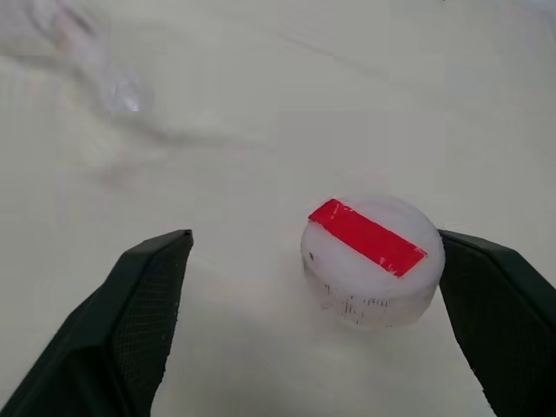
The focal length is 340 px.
**Question:** Estimate the actual length of the red strip. Use millimetres.
**Answer:** 28 millimeters

**Question:** What's the range from the camera to the red strip in millimetres?
**Answer:** 84 millimeters

